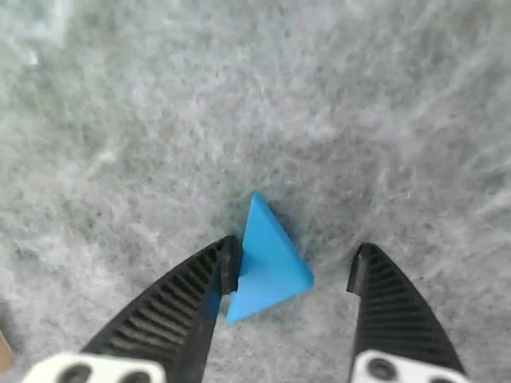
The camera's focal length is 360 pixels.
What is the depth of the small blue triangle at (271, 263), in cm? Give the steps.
True span ≈ 2.2 cm
Edge pixels: (242, 257), (311, 271)
Apparent span = sqrt((311 - 242)^2 + (271 - 257)^2) = 70 px
Depth = focal length * true span / apparent span = 360 * 2.2 / 70 = 11.3 cm
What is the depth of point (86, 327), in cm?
13.2
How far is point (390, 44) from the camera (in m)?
0.098
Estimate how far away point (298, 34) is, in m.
0.097
